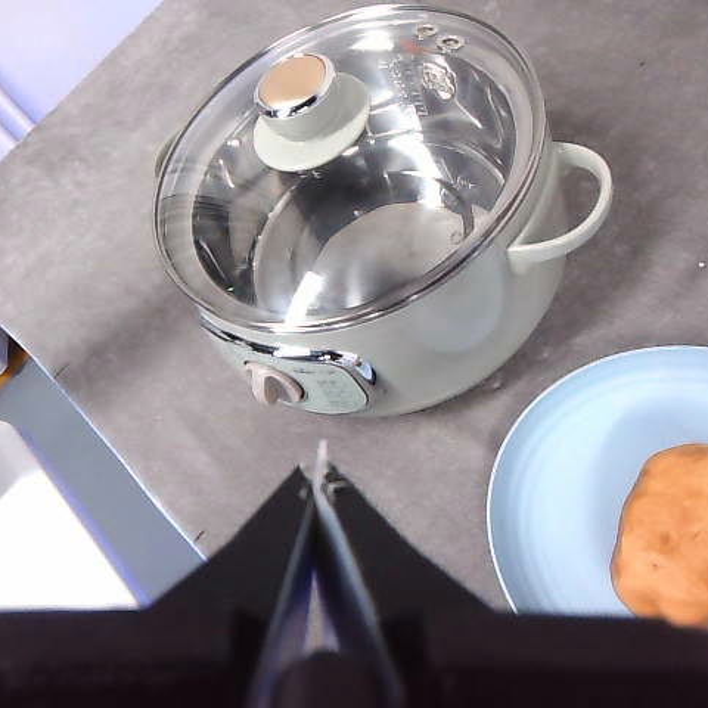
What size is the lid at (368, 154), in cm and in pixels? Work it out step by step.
Physical size ≈ 23.8 cm
Opposite edges: (174, 278), (522, 57)
Size in the image = √((522 − 174)² + (278 − 57)²) = 412 px
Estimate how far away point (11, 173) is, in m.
0.75
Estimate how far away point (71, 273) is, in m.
0.63
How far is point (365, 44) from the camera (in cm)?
43.6
